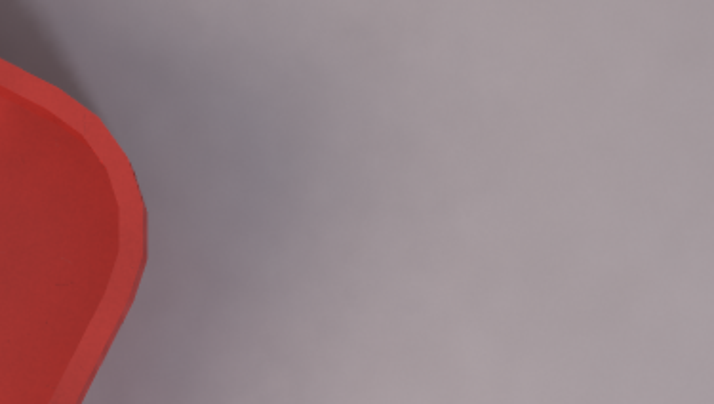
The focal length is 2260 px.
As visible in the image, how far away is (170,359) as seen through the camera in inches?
19.87

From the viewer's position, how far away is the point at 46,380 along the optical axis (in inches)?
19.66

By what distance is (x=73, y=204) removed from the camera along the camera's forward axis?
501 mm

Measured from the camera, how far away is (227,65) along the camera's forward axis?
0.508 m

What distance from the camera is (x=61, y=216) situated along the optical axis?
501 millimetres
